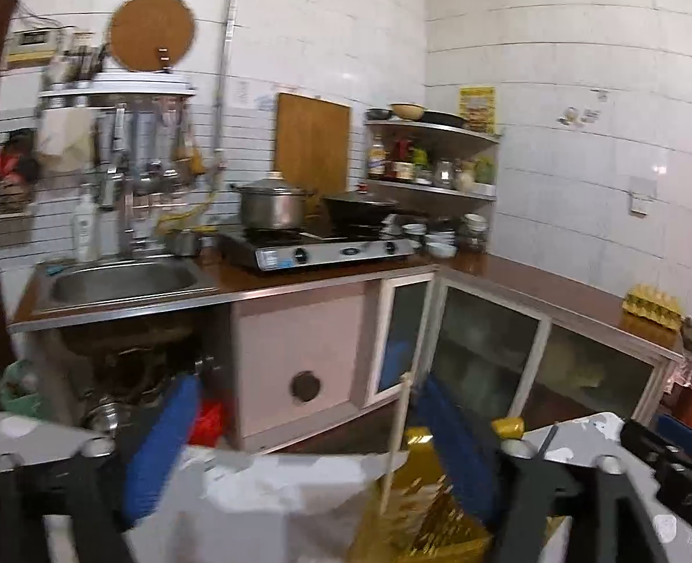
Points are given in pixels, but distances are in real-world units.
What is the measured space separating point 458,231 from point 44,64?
6.897ft

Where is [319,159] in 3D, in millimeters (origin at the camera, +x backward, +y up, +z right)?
(-1653, 588, -117)

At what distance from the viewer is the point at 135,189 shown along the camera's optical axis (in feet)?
3.521

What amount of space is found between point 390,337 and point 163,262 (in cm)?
93.6

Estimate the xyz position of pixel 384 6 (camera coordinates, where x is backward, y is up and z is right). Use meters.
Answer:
(-1.664, 1.625, 0.282)

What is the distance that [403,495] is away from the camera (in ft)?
0.811

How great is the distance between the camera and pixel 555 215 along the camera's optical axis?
1.582 meters

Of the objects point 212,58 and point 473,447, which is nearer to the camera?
point 473,447

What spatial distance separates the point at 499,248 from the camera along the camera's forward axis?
1.861m

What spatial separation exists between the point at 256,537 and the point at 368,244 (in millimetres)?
1136

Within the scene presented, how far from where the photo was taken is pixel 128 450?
0.208ft

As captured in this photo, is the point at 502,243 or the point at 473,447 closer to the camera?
the point at 473,447

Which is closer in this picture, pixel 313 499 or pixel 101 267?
pixel 313 499

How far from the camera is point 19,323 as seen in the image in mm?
562

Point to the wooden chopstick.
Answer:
[394,444]

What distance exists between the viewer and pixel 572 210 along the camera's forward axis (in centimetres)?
150.8

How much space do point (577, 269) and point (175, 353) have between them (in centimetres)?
188.4

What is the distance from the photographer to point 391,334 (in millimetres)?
1473
